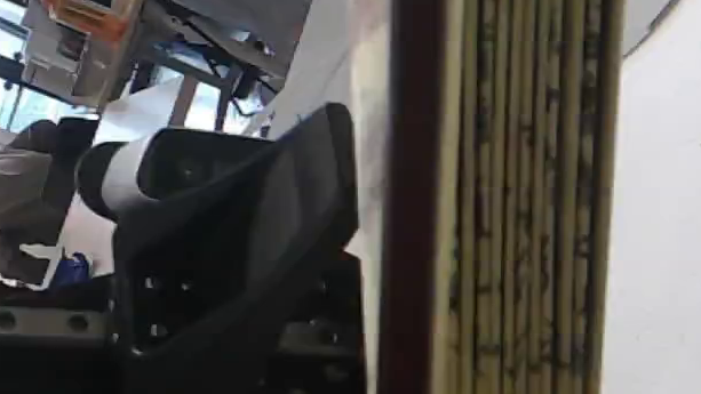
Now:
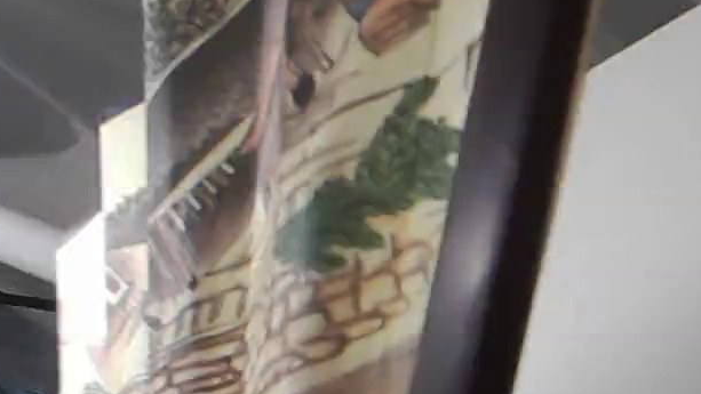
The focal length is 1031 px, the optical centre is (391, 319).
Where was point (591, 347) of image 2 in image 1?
out of view
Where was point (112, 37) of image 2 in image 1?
out of view
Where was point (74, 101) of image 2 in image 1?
out of view
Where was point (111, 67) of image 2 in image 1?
out of view
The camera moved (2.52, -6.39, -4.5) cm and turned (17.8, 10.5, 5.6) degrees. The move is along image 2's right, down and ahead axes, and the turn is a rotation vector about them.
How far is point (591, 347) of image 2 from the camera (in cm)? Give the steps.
Same point in image 1: out of view, so can't triangulate
Depth by eye ~ 37.0 cm
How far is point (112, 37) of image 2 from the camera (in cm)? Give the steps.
Same point in image 1: out of view, so can't triangulate
Depth by eye ~ 190.2 cm
